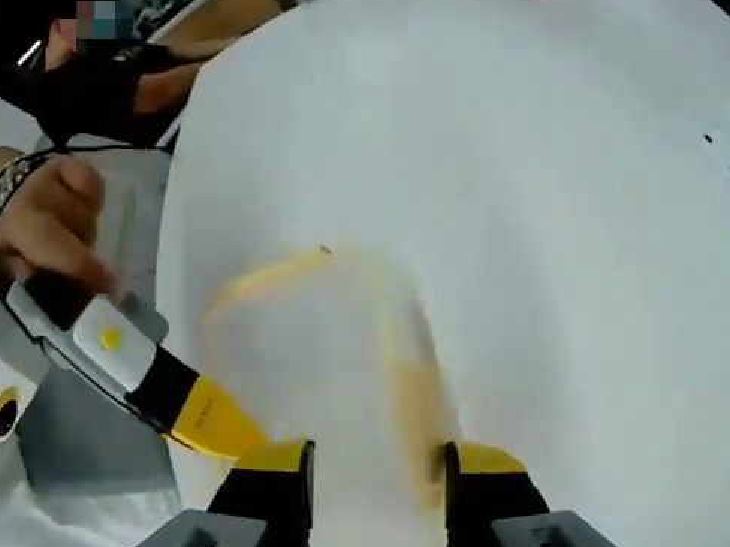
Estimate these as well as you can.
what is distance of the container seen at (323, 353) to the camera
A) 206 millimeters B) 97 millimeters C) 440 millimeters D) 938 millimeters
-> A
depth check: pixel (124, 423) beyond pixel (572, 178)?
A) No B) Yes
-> B
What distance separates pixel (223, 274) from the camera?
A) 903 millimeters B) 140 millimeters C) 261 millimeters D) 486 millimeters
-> C
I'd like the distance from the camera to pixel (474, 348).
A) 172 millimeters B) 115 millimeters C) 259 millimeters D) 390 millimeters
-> A
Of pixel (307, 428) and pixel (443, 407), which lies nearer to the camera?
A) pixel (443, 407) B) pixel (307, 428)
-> A
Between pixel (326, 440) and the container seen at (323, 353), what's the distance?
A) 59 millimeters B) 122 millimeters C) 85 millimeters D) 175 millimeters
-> A
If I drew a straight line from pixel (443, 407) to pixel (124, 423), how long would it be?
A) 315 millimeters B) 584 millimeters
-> A
